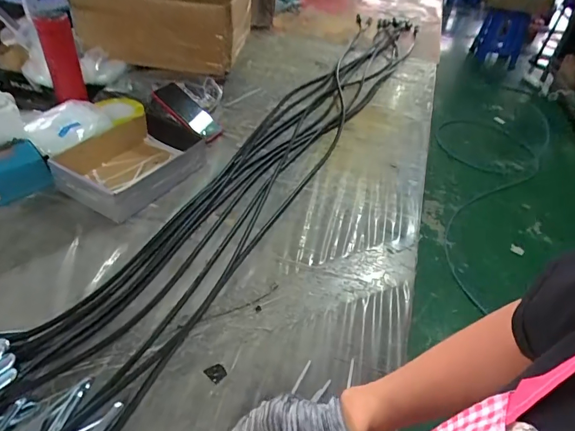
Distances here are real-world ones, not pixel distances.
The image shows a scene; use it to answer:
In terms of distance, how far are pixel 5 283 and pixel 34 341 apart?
0.413 ft

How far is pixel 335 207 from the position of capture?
80.4 cm

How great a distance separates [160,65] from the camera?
111.3 centimetres

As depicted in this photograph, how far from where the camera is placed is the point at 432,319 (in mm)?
1565

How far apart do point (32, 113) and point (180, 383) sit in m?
0.75

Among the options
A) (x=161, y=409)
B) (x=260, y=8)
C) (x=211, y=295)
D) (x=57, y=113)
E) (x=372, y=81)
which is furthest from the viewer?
(x=260, y=8)

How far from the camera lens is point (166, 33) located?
1.02 meters

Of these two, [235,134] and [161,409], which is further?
[235,134]

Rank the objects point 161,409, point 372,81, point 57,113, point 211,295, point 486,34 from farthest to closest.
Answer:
point 486,34
point 372,81
point 57,113
point 211,295
point 161,409

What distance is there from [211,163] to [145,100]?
0.777 feet

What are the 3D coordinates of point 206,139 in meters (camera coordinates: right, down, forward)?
(-0.183, -0.173, 0.931)

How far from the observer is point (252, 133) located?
1020mm

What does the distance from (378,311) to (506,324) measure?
0.28m

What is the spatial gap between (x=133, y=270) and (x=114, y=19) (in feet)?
2.39

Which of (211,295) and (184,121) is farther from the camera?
(184,121)

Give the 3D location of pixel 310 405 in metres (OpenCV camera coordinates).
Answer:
(0.022, 0.180, 0.388)

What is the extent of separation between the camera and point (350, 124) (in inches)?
42.46

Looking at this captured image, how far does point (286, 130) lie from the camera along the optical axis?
100.6 cm

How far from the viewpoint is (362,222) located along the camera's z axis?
0.77 meters

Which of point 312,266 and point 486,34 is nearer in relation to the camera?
point 312,266

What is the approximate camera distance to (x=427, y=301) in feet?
5.19

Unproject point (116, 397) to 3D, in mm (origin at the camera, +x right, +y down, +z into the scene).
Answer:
(-204, 218, 491)

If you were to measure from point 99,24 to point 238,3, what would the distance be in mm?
551
